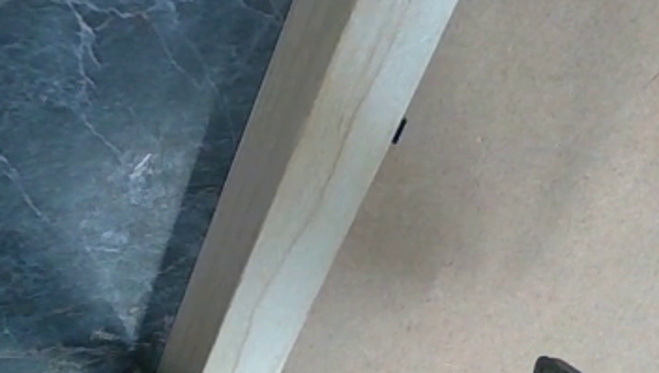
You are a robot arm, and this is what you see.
What is the depth value of the surface at column 276, row 162?
A) 7.2 centimeters
B) 2.5 centimeters
C) 12.1 centimeters
D) 4.3 centimeters
=> C
Estimate how far from the lens the surface at column 21, row 62 is.
A) 18.7 centimeters
B) 6.0 centimeters
C) 3.4 centimeters
D) 10.6 centimeters
=> D
The surface at column 631, row 282 or the surface at column 66, row 169: which one is nearer the camera?
A) the surface at column 631, row 282
B) the surface at column 66, row 169
=> B
Give the depth of the surface at column 298, row 345 relative to the camera.
A) 3.9 centimeters
B) 7.7 centimeters
C) 15.0 centimeters
=> C
The surface at column 356, row 42 to the surface at column 21, row 62, how far?
A) 4.4 centimeters
B) 2.1 centimeters
=> A
Measure the straight-line distance from the surface at column 631, row 282 to the surface at column 274, row 252.
A) 9.9 centimeters
B) 5.8 centimeters
=> A
